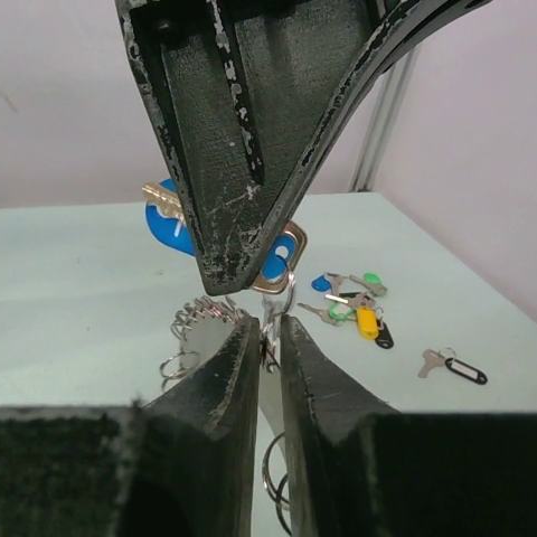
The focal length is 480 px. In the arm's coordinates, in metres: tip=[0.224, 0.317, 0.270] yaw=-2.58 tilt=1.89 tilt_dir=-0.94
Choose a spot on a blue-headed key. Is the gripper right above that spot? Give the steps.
Blue-headed key: at (163, 207)
Where the gripper would land: (269, 325)
Offset right in the image ~ -0.038 m
Offset up in the image ~ 0.015 m
Image right, in the arm's axes = (cos(yaw), sin(yaw)) = (cos(-2.58), sin(-2.58)) = (-0.846, -0.533)
Image up, in the arm's axes = (-sin(yaw), cos(yaw)) = (0.533, -0.846)
Move = offset right * image right + offset up * image up = -0.038 * (-0.846, -0.533) + 0.015 * (0.533, -0.846) = (0.040, 0.008) m
Target = tip + move = (0.224, 0.317) + (0.040, 0.008) = (0.264, 0.325) m
Distance to move = sqrt(0.040**2 + 0.008**2) = 0.041 m
Lined up (within 0.02 m)? 0.041 >= 0.02, so no
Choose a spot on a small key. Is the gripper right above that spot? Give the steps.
Small key: at (321, 312)
Where the gripper would land: (269, 325)
Offset right in the image ~ 0.107 m
Offset up in the image ~ 0.344 m
Image right, in the arm's axes = (cos(yaw), sin(yaw)) = (cos(-2.58), sin(-2.58)) = (-0.846, -0.533)
Image up, in the arm's axes = (-sin(yaw), cos(yaw)) = (0.533, -0.846)
Move = offset right * image right + offset up * image up = 0.107 * (-0.846, -0.533) + 0.344 * (0.533, -0.846) = (0.093, -0.348) m
Target = tip + move = (0.224, 0.317) + (0.093, -0.348) = (0.317, -0.031) m
Distance to move = sqrt(0.093**2 + (-0.348)**2) = 0.360 m
Lined up (within 0.02 m)? 0.360 >= 0.02, so no
